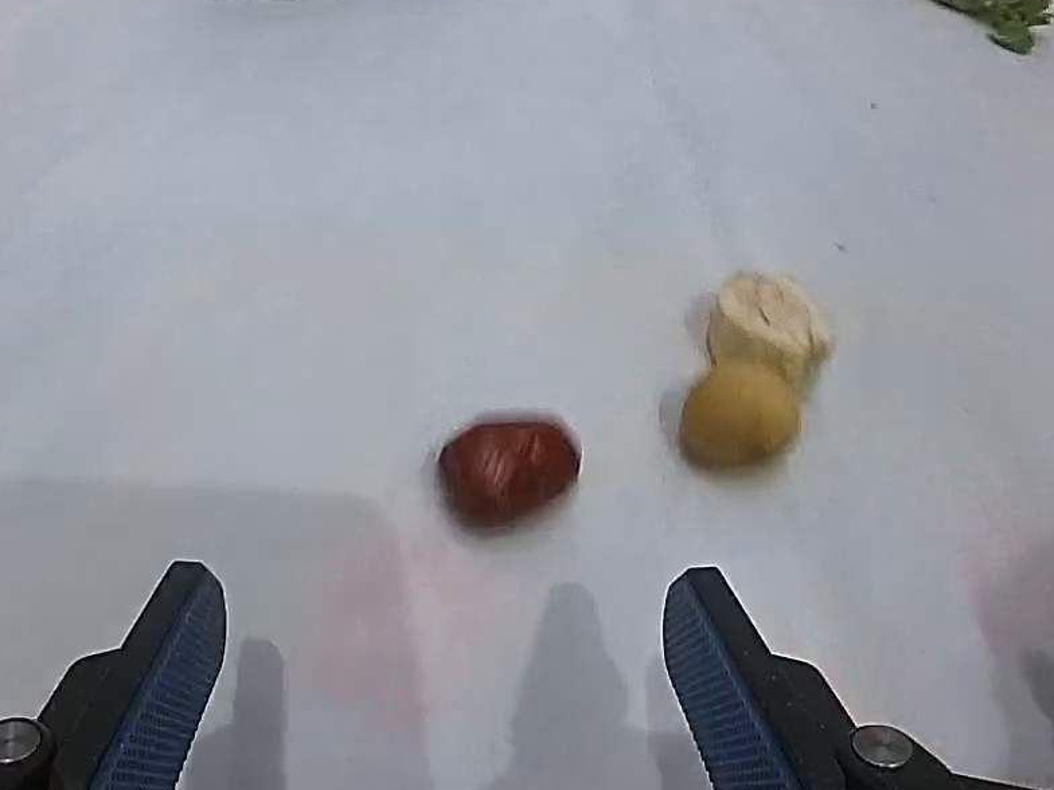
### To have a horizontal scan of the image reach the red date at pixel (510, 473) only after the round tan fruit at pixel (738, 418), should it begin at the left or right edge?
right

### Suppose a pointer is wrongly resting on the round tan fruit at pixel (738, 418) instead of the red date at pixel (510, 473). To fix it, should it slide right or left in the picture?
left

